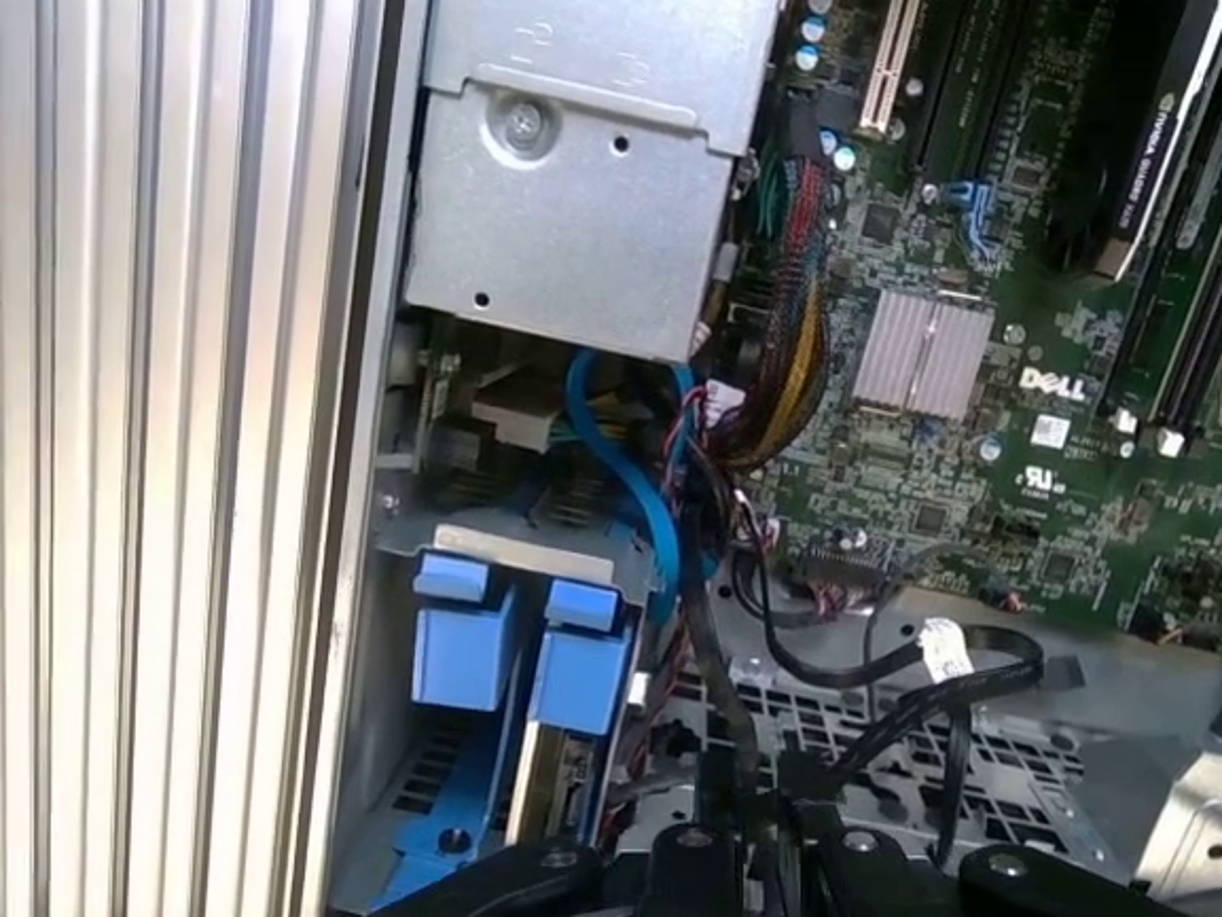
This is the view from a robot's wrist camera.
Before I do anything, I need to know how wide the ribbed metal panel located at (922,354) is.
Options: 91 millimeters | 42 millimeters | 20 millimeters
42 millimeters
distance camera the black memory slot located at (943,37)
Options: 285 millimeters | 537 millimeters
285 millimeters
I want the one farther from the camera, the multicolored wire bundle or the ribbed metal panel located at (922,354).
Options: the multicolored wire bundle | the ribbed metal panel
the ribbed metal panel
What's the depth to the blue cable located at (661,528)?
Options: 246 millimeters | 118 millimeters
246 millimeters
